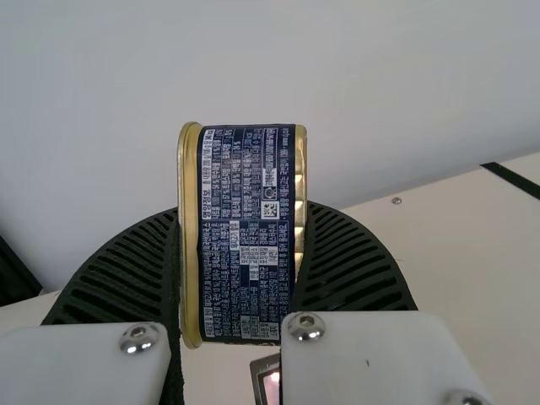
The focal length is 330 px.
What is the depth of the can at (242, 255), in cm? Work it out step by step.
Actual size ≈ 7.7 cm
Endpoints: (242, 126), (242, 343)
Apparent size = 343 - 126 = 217 px
Distance = focal length · actual size / apparent size = 330 · 7.7 / 217 = 11.7 cm
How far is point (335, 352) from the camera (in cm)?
6.1
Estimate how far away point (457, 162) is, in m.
0.53
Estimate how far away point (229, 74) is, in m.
0.41
